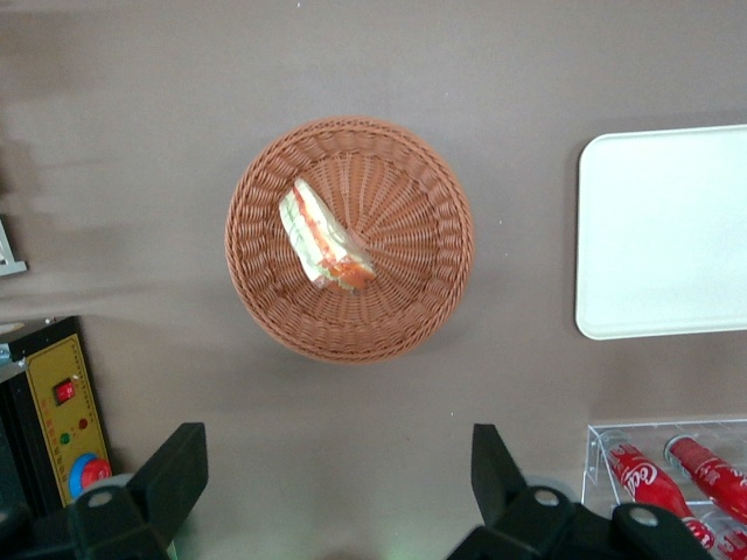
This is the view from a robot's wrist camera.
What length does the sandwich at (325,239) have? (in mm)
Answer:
I make the sandwich at (325,239) about 141 millimetres.
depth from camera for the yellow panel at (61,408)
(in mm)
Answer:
Close to 565 millimetres.
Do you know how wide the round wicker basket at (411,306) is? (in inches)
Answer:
Close to 11.5 inches.
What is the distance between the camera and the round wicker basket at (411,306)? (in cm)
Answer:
It's 58.2 centimetres away.
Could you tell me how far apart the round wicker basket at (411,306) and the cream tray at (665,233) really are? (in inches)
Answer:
I get 13.5 inches.
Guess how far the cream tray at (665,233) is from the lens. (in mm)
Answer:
It's roughly 583 millimetres from the lens.
